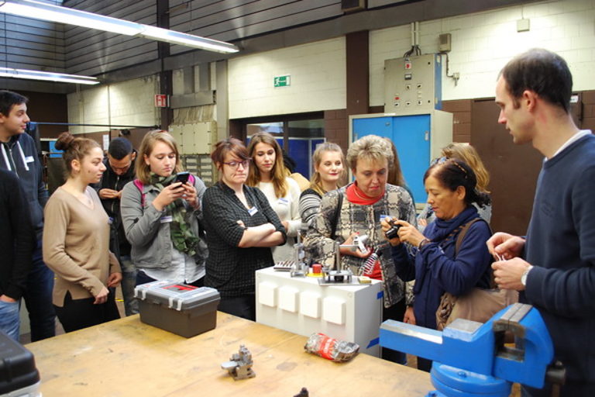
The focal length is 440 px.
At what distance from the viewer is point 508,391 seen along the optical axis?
942mm

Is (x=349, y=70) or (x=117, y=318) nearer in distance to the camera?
(x=117, y=318)

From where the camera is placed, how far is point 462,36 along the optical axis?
13.8 ft

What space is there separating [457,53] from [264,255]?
3.25 m

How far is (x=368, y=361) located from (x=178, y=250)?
1.10 meters

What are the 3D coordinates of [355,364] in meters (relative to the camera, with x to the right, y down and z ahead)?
(0.18, 0.51, 1.34)

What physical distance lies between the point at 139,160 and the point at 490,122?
326cm

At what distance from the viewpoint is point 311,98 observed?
5457 mm

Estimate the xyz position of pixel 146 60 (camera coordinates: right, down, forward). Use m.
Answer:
(-2.58, -2.36, 7.46)

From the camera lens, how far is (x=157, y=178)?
217cm

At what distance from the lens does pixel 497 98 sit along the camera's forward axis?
115cm

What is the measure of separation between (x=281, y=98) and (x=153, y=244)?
4.07 m

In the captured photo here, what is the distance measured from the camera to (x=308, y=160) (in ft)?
21.0

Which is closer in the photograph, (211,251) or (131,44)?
(211,251)

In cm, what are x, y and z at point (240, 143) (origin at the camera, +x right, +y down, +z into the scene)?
(-27, -26, 209)

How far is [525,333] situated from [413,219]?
105 centimetres

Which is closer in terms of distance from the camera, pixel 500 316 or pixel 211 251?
pixel 500 316

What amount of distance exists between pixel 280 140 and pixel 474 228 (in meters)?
4.78

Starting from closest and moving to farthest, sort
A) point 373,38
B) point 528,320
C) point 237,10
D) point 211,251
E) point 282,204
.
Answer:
point 528,320 < point 211,251 < point 282,204 < point 373,38 < point 237,10

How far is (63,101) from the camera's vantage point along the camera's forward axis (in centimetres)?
956

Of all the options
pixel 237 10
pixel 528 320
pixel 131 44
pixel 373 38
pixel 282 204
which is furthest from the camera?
pixel 131 44

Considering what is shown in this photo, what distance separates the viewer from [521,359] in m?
0.91

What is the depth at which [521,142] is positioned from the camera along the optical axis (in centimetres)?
111
